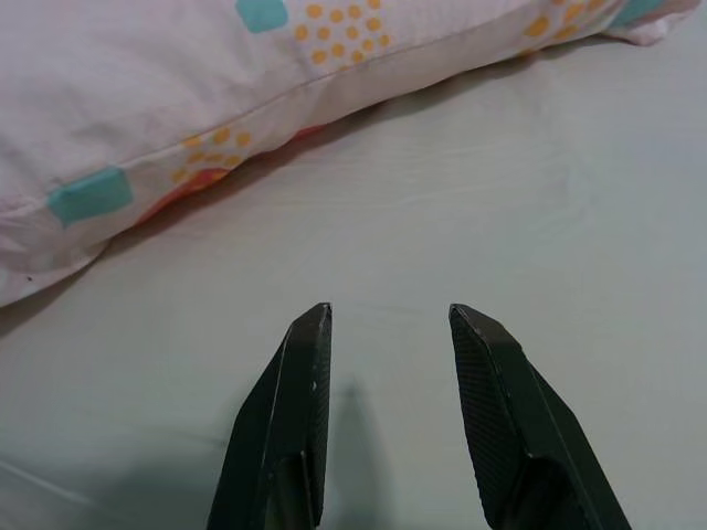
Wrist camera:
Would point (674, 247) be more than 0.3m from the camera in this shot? no
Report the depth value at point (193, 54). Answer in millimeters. 208mm
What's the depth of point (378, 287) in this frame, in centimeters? 22.3cm
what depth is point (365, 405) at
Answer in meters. 0.187m
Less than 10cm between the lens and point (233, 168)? no
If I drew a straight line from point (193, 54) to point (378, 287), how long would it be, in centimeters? 14.0cm
